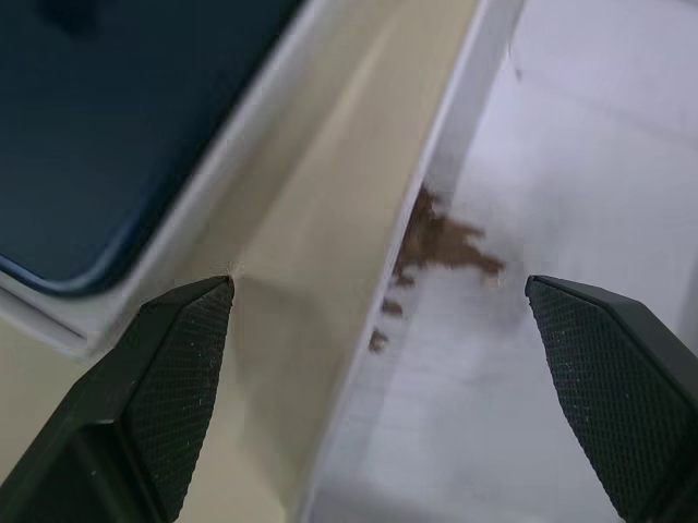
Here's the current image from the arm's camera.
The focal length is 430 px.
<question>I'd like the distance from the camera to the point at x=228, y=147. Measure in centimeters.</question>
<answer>10.1</answer>
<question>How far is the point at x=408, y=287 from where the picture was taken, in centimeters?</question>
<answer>11.8</answer>
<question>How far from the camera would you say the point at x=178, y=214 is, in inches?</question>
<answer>3.7</answer>
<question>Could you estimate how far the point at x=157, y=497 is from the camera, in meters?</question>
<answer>0.063</answer>
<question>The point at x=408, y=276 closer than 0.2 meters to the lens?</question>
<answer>Yep.</answer>
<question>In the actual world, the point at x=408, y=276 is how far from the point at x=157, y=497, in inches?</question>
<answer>3.1</answer>
